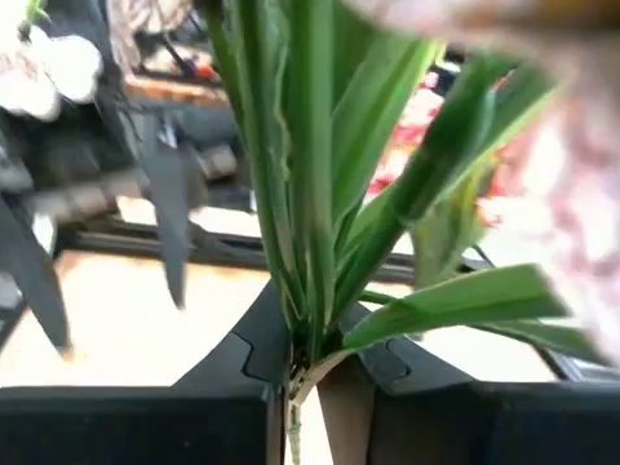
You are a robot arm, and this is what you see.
* **the spot at pixel (249, 362) depth value:** 6.4cm.
* **point-to-point distance the spot at pixel (71, 382)–the spot at pixel (17, 333):** 10.3cm.
* **far object the spot at pixel (71, 382) vs the spot at pixel (439, 366):** The spot at pixel (71, 382).
* **the spot at pixel (249, 362) / the spot at pixel (439, 366) distance:** 2.9cm.
* **the spot at pixel (17, 333) distance from viewpoint:** 46.5cm.
* **est. distance the spot at pixel (87, 238) to the spot at pixel (128, 315):** 18.2cm.
